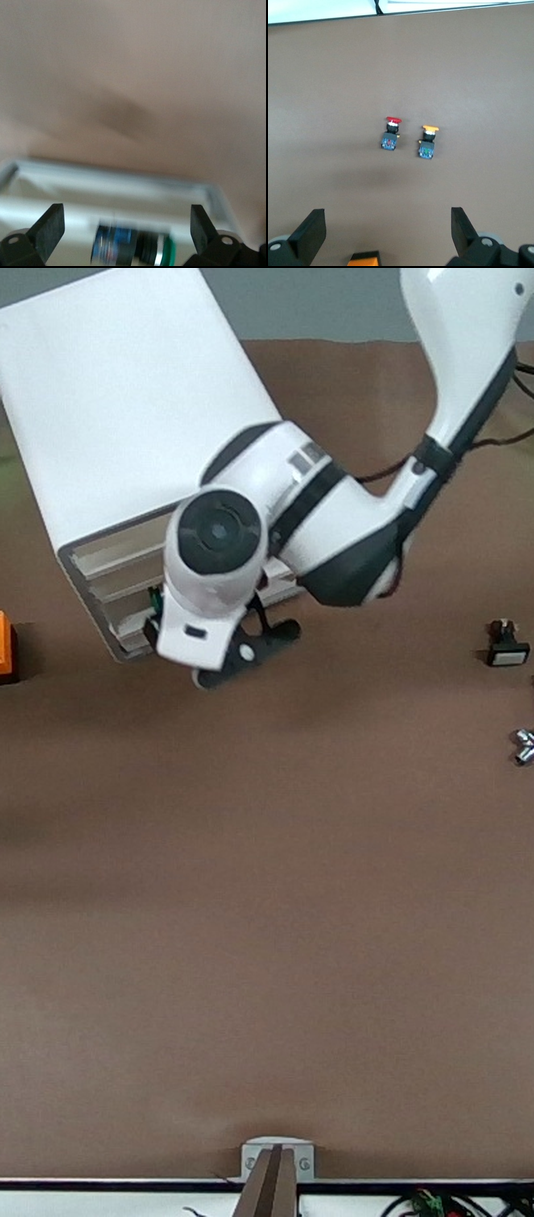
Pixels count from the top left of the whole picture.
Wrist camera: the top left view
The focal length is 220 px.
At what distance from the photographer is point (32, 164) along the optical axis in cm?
27.8

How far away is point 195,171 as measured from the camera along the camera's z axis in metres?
0.286

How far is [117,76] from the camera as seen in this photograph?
9.33 inches

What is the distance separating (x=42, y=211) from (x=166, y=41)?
0.206 meters

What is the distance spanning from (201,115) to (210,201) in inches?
4.41

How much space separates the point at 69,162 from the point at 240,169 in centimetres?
23.0

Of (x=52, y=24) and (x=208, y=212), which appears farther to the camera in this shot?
(x=208, y=212)

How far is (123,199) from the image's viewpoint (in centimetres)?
28.2

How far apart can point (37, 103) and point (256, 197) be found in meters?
0.320

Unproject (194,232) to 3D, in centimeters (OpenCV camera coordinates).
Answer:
(4.0, 6.4, 13.5)

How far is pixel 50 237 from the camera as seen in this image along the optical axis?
5.12 inches

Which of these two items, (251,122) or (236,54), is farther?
(251,122)

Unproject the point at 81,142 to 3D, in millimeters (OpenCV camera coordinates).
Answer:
(-66, 12, 279)

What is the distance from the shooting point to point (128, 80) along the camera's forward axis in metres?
0.238

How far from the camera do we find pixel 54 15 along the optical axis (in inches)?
8.46

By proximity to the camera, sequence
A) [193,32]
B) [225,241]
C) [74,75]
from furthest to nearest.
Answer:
[74,75] → [193,32] → [225,241]

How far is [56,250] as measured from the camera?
0.751ft

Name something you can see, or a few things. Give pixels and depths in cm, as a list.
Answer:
- drawer (101,188): 27.7 cm
